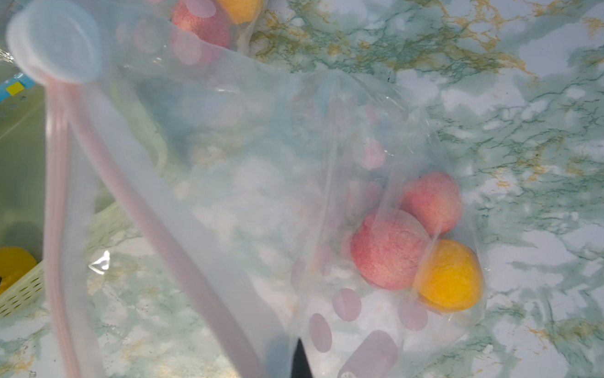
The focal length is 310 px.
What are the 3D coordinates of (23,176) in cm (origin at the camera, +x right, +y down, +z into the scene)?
(-34.7, -1.4, 35.1)

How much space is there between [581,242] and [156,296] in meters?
0.455

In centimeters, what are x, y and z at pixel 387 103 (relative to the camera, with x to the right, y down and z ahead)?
(9.2, -8.9, 35.0)

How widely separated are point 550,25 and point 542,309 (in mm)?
288

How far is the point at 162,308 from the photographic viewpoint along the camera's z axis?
339mm

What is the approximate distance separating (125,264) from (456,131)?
400mm

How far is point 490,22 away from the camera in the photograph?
36.9 cm

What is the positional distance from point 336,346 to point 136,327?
222mm

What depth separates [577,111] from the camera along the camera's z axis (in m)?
0.360

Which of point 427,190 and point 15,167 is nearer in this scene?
point 427,190

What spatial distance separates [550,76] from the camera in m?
0.364

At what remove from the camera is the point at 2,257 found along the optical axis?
0.318 meters

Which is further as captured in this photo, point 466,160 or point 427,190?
point 466,160

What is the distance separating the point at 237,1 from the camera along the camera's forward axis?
29.4 centimetres

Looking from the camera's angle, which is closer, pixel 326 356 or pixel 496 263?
pixel 326 356

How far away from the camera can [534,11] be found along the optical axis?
1.217 ft

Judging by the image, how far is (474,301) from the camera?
285mm
